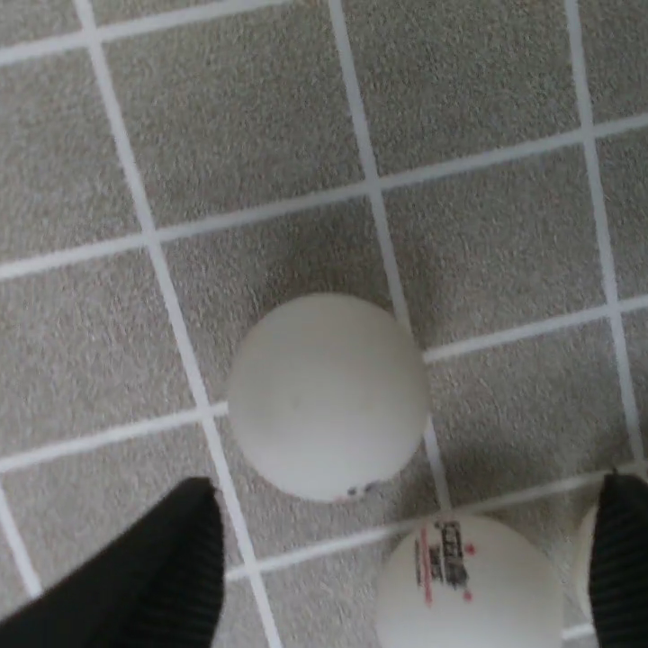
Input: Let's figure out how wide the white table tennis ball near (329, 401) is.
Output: 3.8 cm
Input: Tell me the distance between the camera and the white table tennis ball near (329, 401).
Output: 14.6 cm
